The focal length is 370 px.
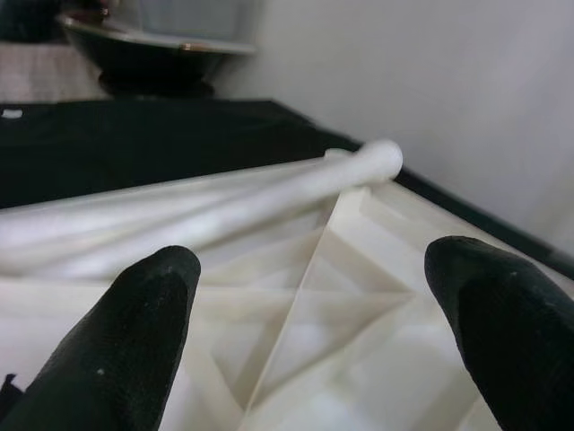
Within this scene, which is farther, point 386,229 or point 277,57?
point 277,57

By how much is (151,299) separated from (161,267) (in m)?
0.012

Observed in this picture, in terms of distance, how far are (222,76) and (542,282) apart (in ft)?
3.129

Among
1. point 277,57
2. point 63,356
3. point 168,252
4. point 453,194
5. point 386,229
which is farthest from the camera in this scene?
point 277,57

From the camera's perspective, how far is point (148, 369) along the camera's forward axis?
0.225 feet

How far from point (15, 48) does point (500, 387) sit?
1086mm

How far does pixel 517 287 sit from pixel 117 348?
0.071 meters

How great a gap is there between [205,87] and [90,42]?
254 millimetres

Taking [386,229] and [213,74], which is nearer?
[386,229]

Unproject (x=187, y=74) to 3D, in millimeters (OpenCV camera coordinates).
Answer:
(-235, -322, 824)

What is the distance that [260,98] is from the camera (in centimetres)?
85.9

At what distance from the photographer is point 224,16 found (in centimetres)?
81.5

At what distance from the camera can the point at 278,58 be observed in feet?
2.669

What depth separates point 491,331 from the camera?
0.240ft

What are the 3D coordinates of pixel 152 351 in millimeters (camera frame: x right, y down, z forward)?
(-27, 26, 70)

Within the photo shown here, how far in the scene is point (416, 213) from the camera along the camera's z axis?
0.386 metres

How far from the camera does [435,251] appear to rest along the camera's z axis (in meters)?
0.098

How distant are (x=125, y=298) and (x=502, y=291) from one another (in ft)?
0.235

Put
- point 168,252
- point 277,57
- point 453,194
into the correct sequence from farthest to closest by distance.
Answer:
point 277,57
point 453,194
point 168,252

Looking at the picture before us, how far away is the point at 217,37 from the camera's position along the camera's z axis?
2.704 feet

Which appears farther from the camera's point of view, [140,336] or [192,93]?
[192,93]

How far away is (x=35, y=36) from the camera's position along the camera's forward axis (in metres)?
0.834

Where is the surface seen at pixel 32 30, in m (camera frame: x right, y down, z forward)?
(-0.590, -0.424, 0.830)
